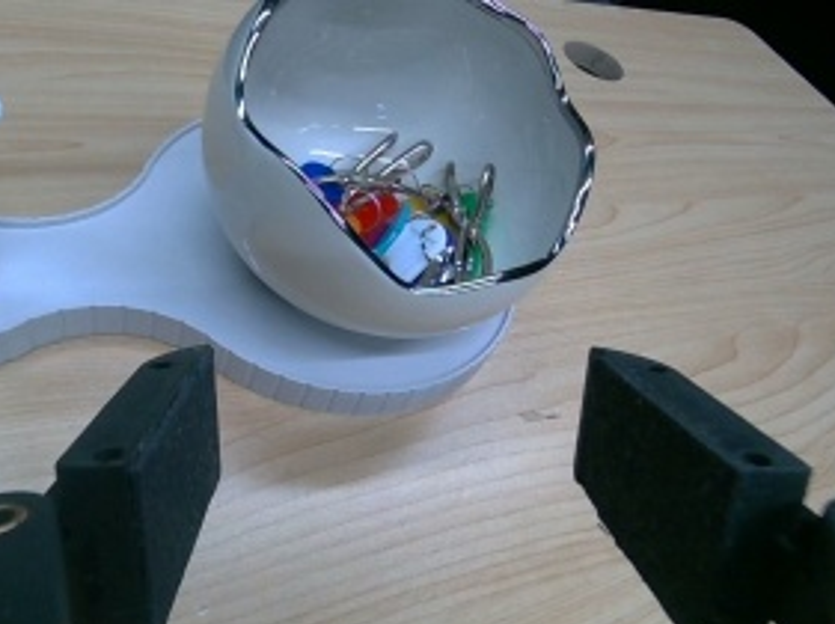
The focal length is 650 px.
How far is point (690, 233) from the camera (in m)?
0.378
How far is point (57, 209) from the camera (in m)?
0.262
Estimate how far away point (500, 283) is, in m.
0.201
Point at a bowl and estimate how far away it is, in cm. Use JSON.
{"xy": [396, 141], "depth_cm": 28.3}
